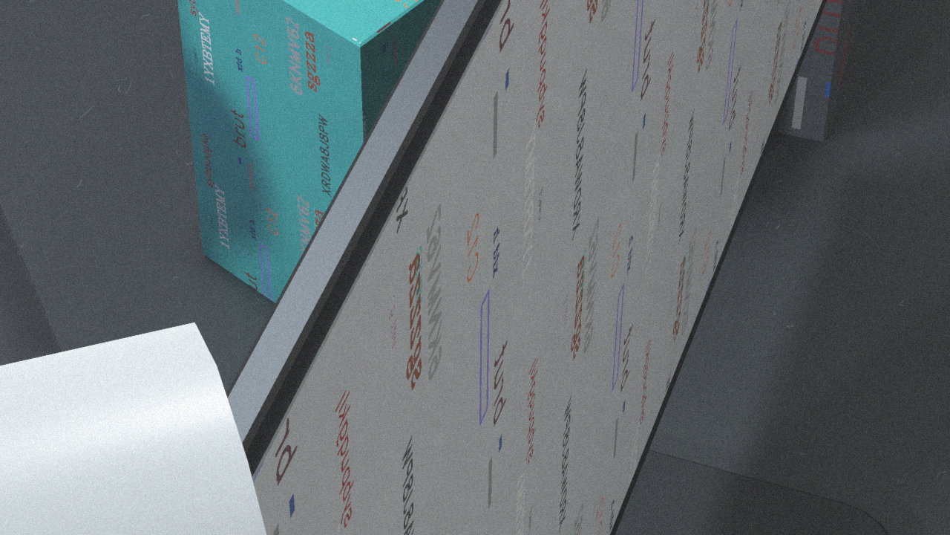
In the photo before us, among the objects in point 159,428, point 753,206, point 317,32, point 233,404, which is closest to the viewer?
point 159,428

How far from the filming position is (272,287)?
104.3 cm

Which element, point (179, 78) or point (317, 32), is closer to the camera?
point (317, 32)

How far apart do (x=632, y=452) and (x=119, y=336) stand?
286 mm

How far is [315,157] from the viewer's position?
96.5 cm

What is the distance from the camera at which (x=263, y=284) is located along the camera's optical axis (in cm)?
104.7

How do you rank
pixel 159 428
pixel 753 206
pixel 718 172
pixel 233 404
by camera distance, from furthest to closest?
pixel 753 206 → pixel 718 172 → pixel 233 404 → pixel 159 428

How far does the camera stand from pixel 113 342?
33.4cm

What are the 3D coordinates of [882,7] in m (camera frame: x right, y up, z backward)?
(0.179, 0.115, -1.172)

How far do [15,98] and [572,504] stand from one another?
0.467 m

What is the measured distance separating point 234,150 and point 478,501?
407mm

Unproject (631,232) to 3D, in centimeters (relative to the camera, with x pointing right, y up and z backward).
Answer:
(4.3, 0.9, -72.4)

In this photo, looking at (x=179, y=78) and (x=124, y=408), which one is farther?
(x=179, y=78)

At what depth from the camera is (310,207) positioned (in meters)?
0.988

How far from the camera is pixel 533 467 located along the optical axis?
67.3 cm

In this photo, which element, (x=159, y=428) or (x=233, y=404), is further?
(x=233, y=404)

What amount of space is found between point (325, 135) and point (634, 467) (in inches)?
7.52

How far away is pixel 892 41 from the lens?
1157mm

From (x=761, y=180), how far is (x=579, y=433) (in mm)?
392

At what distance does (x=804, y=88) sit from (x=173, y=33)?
27.6cm

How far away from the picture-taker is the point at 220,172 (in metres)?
1.020

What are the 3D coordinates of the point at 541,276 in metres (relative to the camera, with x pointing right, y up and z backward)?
(0.016, -0.002, -0.623)

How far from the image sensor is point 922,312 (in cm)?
104.8
